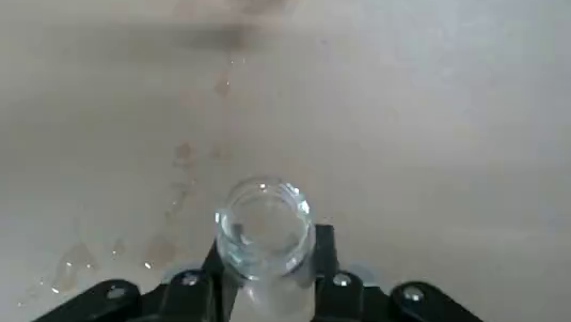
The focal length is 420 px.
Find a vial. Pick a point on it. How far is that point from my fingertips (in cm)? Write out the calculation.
Where the fingertips would meet: pixel (278, 246), depth: about 15.6 cm
Vial: pixel (264, 223), depth: about 12.8 cm
Forward = object depth - fingertip depth = 12.8 - 15.6 = -2.8 cm
Right of the fingertips: about -0.3 cm
Down from the fingertips: about -1.6 cm
Total distance = sqrt(forward^2 + right^2 + down^2) = sqrt((-2.8)^2 + (-0.3)^2 + (-1.6)^2) = 3.2 cm
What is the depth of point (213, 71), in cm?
32.3
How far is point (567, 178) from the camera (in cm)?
28.0
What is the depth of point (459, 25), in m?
0.33
